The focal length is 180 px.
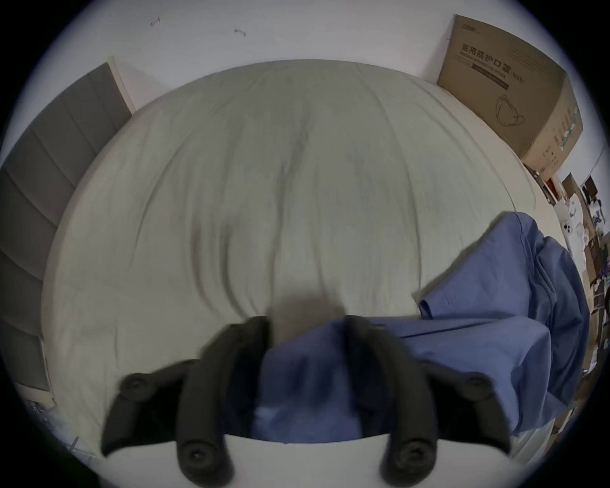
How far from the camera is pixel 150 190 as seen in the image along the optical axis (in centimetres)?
14.7

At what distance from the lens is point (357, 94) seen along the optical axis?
24.1cm

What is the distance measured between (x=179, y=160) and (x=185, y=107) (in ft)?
0.80

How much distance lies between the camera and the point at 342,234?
0.399ft

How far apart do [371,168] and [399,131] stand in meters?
0.11

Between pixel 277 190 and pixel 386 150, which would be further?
pixel 386 150

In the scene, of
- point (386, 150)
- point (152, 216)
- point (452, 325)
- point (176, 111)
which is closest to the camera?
point (452, 325)

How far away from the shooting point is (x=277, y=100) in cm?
22.3

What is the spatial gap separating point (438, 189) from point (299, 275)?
158 mm

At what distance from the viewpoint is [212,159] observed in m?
0.16

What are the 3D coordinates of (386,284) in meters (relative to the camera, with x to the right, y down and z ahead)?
(0.052, 0.025, 0.107)

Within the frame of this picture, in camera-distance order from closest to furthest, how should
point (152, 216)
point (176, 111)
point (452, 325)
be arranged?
point (452, 325), point (152, 216), point (176, 111)

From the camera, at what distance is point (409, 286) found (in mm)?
106

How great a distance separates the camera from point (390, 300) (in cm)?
10.3

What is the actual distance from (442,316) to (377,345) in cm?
6.8

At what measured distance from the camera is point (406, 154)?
0.536 feet

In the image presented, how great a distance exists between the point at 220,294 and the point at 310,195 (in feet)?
0.32

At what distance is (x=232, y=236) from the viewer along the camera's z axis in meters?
0.12

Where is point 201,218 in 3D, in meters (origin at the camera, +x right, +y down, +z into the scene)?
(-0.082, -0.021, 0.128)

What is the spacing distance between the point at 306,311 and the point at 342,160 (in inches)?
5.22

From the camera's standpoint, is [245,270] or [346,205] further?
[346,205]

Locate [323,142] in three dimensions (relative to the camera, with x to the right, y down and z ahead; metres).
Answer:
(0.019, -0.105, 0.166)

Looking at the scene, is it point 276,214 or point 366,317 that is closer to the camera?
point 366,317
